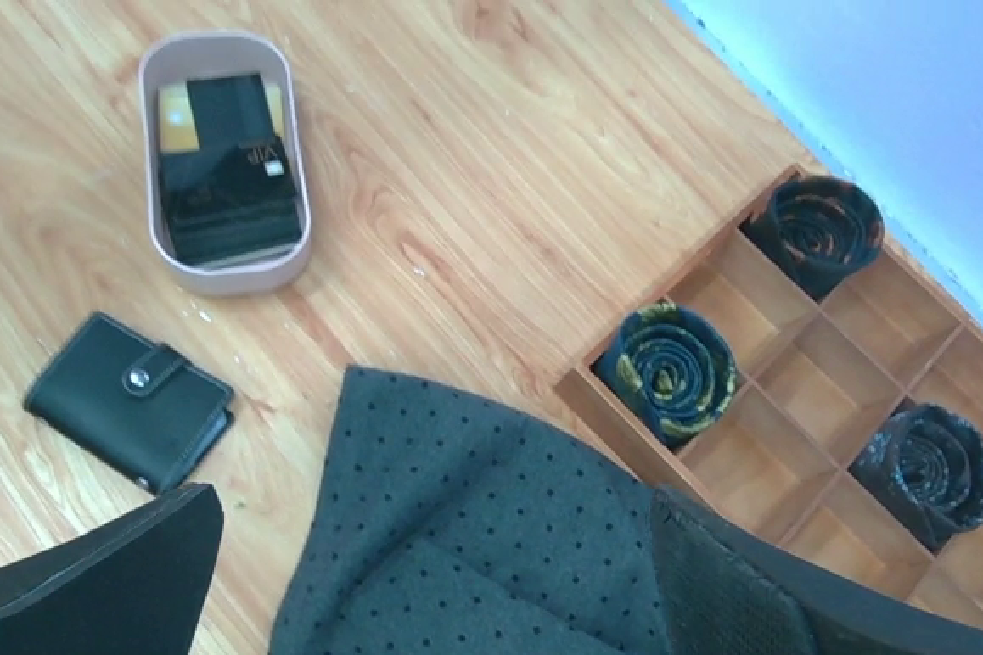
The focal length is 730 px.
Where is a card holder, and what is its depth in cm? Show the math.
Location: (119, 394)
Endpoints: (59, 353), (206, 450)
Size in the image = √((206 − 59)² + (450 − 353)²) = 176 px
Real size ≈ 10.9 cm
Depth = focal length × real size ÷ size in the image = 730 × 10.9 ÷ 176 = 45.2 cm
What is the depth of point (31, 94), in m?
0.524
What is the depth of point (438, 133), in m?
0.570
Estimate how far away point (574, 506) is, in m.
0.463
